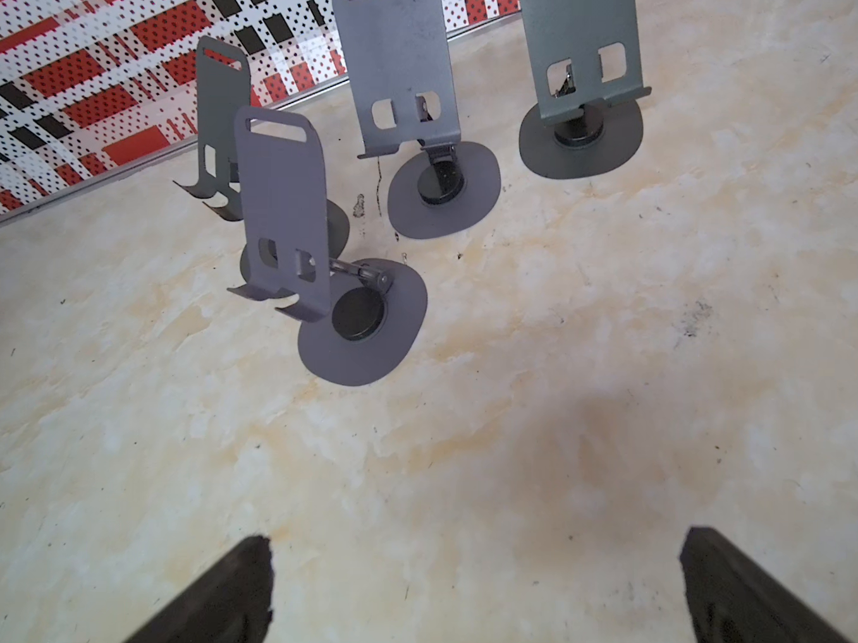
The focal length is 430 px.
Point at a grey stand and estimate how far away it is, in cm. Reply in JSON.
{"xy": [565, 24], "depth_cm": 22.5}
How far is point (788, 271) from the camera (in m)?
0.21
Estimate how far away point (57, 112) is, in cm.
42.6
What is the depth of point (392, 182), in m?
0.32
